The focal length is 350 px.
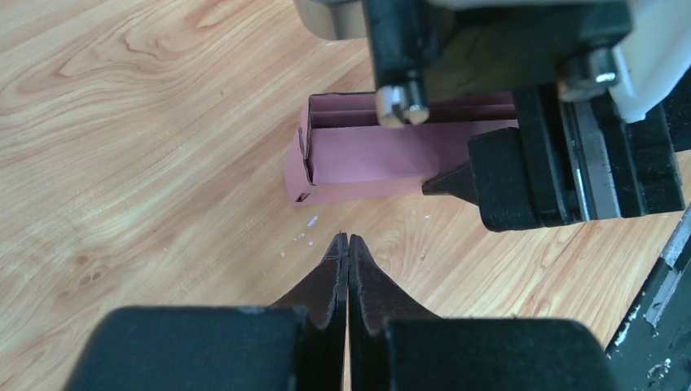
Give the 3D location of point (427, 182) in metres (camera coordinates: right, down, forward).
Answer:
(0.036, -0.008, 0.170)

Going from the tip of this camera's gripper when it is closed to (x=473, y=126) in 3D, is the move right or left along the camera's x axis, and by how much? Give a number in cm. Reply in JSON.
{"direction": "right", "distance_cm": 6.1}

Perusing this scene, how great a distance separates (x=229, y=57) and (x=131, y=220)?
11.8cm

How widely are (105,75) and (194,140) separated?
0.211 feet

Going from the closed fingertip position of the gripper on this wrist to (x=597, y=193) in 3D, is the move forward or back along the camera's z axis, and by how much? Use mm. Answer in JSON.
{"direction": "back", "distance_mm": 37}

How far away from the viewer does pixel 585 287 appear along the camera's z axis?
10.21 inches

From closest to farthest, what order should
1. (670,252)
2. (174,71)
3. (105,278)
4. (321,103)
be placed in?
(321,103) → (105,278) → (174,71) → (670,252)

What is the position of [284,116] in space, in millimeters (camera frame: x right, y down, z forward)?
(-44, -54, 230)

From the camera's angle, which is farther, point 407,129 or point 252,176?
point 252,176

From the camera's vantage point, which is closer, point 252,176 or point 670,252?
point 252,176

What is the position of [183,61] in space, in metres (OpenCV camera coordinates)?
(-0.107, -0.087, 0.222)

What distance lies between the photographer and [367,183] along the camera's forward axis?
0.16 m

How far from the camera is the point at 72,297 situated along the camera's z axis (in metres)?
0.18

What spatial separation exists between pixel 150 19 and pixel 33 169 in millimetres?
113

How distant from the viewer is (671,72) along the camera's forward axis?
0.08 metres

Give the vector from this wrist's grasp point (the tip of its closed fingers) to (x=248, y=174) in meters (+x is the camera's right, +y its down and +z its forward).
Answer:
(-0.062, -0.032, 0.067)

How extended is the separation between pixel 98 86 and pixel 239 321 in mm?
235

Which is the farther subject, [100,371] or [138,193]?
[138,193]

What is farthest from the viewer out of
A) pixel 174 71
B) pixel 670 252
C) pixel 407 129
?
pixel 670 252

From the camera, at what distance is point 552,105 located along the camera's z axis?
0.381ft

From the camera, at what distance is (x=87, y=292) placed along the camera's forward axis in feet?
0.60

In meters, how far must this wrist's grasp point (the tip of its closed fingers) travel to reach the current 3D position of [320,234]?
0.07

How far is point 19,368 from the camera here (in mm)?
169

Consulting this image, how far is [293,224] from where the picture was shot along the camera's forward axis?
0.711 ft

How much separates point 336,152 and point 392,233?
0.10 meters

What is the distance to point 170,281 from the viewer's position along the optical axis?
19.3 cm

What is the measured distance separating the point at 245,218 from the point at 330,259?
4.52 inches
